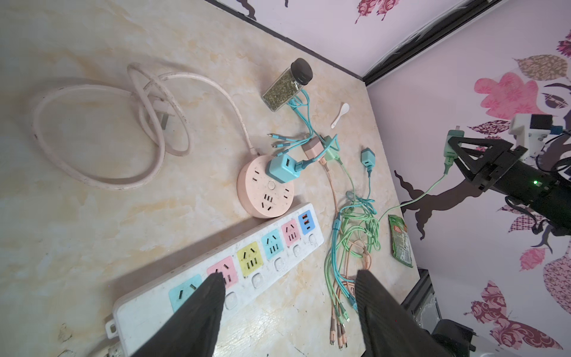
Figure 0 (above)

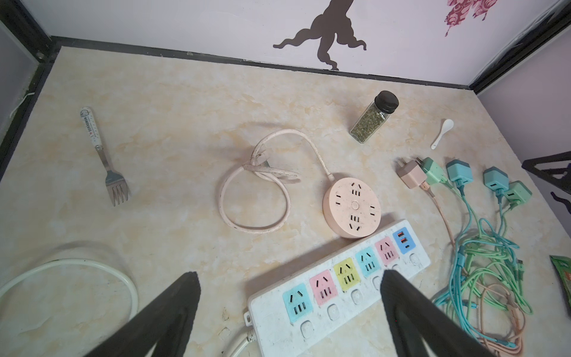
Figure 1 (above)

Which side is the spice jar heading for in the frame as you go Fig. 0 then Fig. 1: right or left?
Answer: Right.
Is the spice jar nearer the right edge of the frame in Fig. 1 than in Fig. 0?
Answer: Yes.
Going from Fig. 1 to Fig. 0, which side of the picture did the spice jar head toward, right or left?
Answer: Left.
